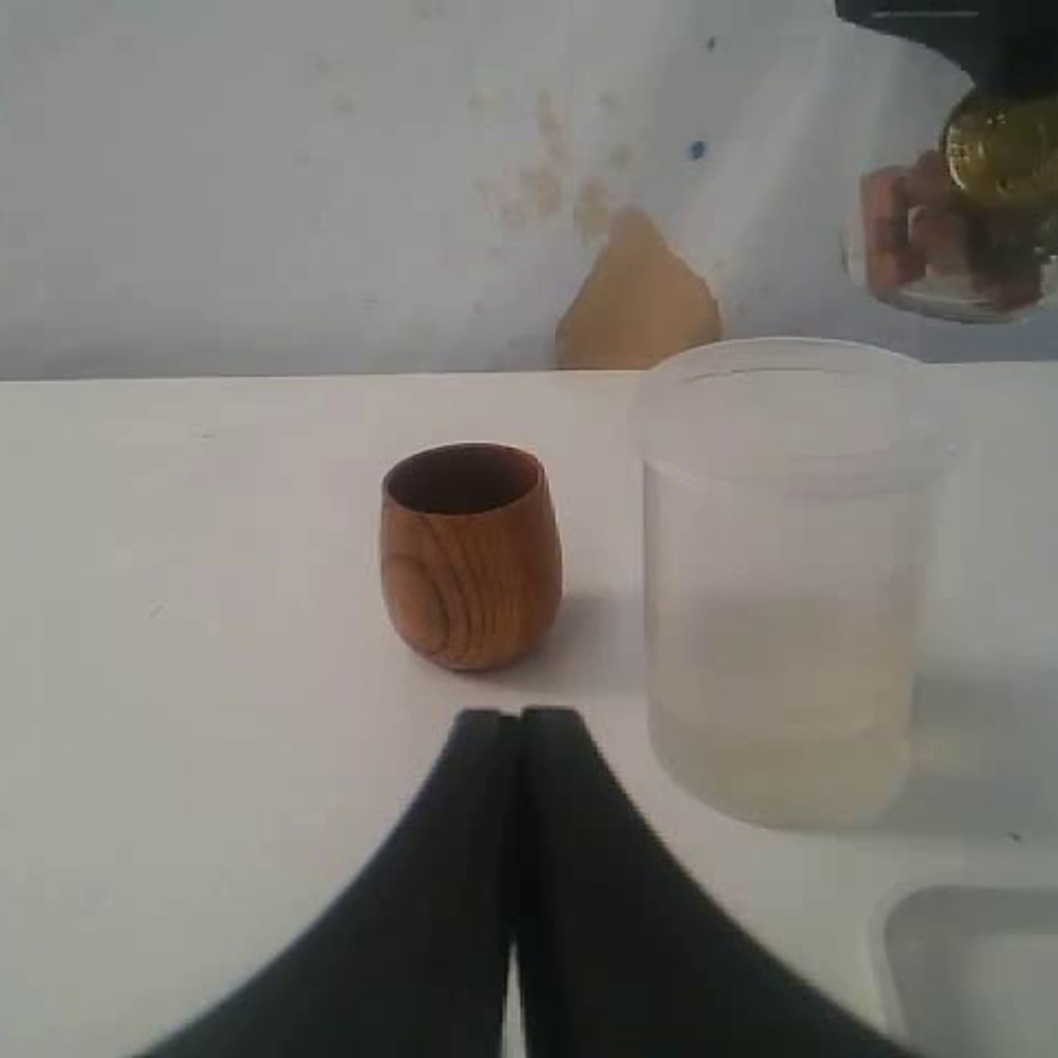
will need to grip the brown wooden cup, how wide is it
(Unit: inches)

2.8 in

How far is the brown wooden cup from me, looking through this camera, in inches?

15.9 in

